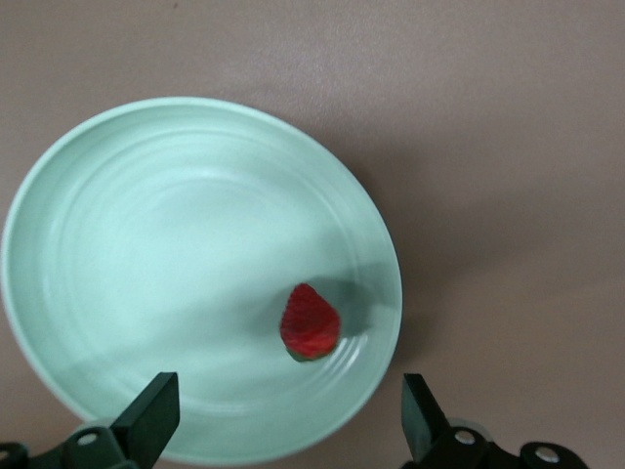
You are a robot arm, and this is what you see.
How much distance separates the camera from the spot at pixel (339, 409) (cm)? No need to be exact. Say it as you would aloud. Twenty-one centimetres.
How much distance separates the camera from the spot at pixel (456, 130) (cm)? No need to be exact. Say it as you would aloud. Nineteen centimetres.
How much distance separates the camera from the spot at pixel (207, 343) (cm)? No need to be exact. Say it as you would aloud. Twenty-one centimetres.
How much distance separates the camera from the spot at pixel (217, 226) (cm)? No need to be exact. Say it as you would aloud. Nineteen centimetres.
